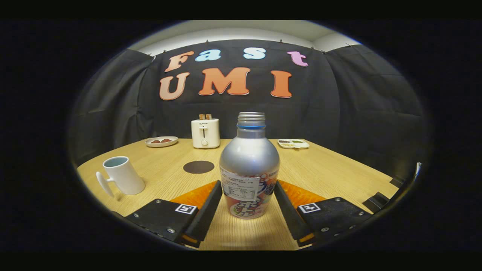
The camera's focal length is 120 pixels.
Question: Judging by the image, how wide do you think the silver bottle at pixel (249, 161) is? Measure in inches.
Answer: Probably around 2.5 inches.

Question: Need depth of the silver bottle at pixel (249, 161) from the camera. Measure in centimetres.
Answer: 11.0 centimetres from the camera.

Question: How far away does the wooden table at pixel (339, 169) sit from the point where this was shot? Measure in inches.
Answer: Around 11.6 inches.

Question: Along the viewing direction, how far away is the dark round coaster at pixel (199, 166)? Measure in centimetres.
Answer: Its depth is about 34.8 centimetres.

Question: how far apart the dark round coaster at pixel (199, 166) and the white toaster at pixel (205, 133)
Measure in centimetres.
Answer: About 25.0 centimetres apart.

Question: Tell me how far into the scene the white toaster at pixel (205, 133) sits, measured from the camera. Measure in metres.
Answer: Maybe 0.558 metres.

